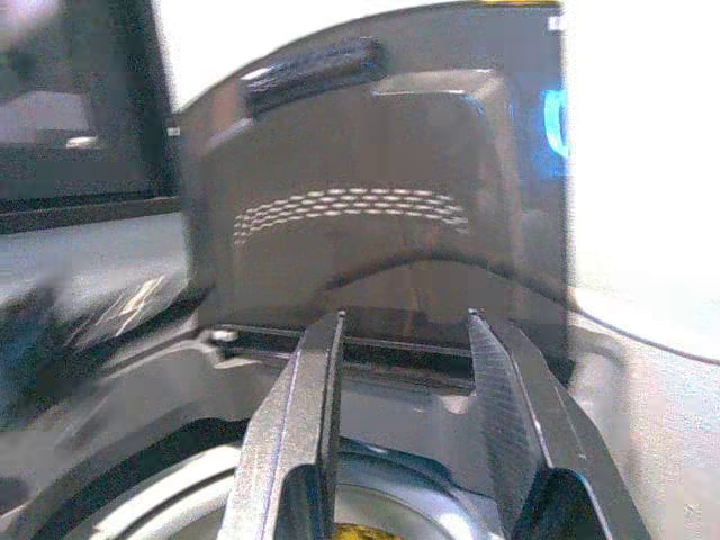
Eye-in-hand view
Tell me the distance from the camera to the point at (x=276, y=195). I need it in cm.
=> The depth at the point at (x=276, y=195) is 46.8cm.
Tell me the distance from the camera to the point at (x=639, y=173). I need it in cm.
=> The depth at the point at (x=639, y=173) is 44.7cm.
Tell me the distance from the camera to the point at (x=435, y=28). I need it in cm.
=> The depth at the point at (x=435, y=28) is 33.1cm.
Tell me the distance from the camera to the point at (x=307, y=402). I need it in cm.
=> The depth at the point at (x=307, y=402) is 7.5cm.
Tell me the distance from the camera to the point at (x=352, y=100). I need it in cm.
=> The depth at the point at (x=352, y=100) is 39.3cm.
